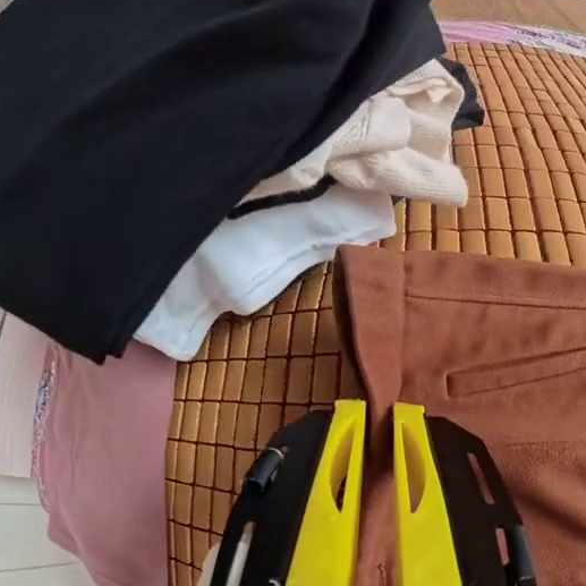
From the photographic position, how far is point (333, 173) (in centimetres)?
16.9

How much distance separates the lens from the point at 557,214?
220 millimetres

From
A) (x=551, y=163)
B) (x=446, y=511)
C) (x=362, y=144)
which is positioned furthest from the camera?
(x=551, y=163)

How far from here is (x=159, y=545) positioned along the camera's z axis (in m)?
0.222

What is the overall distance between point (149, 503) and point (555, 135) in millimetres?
558

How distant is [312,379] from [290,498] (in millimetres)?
170

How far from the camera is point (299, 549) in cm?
5.6

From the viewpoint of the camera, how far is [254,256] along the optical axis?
8.03 inches

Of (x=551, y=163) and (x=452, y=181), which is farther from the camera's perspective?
(x=551, y=163)

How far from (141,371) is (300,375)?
144 mm

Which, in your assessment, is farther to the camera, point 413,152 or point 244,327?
point 244,327

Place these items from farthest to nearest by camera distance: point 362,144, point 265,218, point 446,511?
point 265,218 → point 362,144 → point 446,511

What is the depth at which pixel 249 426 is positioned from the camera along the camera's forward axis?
245mm

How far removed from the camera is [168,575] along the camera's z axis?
0.220 m

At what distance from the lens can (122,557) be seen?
0.694ft

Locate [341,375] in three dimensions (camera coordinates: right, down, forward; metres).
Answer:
(0.035, 0.059, 0.225)

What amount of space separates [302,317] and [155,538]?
0.239 metres

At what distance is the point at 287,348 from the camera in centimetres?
26.0

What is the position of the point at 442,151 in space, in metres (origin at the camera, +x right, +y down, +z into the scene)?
(0.088, -0.098, 0.189)

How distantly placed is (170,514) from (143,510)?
0.027 m

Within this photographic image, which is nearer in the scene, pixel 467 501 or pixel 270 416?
pixel 467 501

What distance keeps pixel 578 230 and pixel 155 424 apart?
1.336ft

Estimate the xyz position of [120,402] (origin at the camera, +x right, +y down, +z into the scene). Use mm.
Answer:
(-156, 82, 256)
